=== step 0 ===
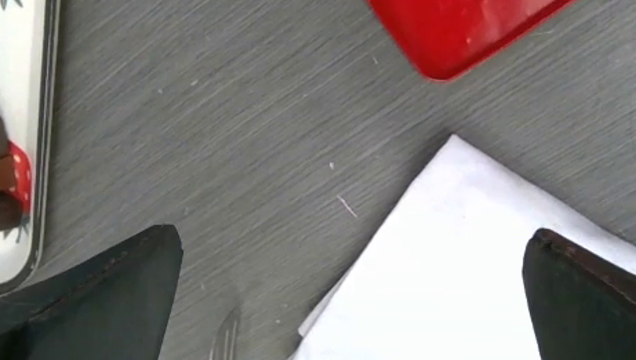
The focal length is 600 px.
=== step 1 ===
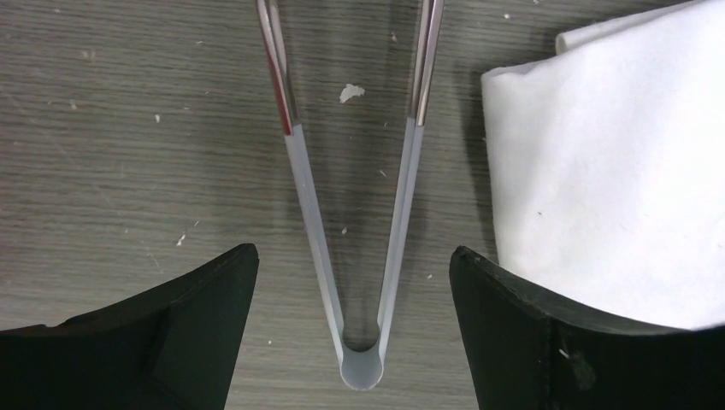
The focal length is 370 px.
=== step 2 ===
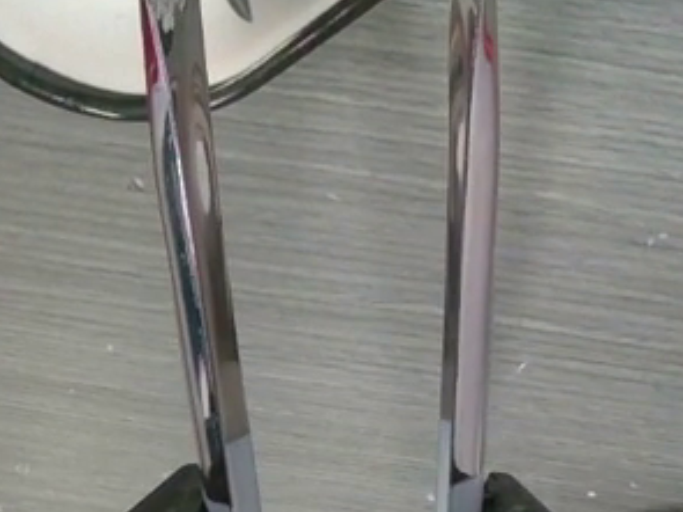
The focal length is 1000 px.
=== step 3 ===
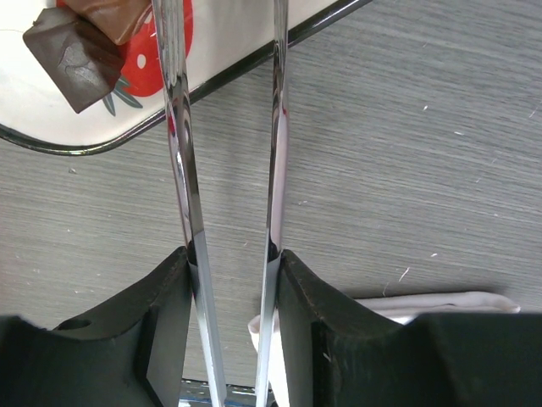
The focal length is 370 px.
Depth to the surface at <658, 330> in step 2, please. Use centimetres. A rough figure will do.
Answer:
24
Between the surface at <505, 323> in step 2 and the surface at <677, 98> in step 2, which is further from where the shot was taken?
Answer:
surface at <505, 323> in step 2
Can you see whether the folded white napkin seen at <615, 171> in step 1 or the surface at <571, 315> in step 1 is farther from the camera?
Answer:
folded white napkin seen at <615, 171> in step 1
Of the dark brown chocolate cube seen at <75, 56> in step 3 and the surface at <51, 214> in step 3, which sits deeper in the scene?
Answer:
surface at <51, 214> in step 3
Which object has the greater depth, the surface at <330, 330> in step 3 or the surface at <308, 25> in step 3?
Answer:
surface at <308, 25> in step 3
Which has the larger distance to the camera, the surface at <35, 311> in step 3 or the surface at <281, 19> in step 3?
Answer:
surface at <35, 311> in step 3
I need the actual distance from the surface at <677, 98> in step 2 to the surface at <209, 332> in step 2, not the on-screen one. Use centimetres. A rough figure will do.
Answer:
12
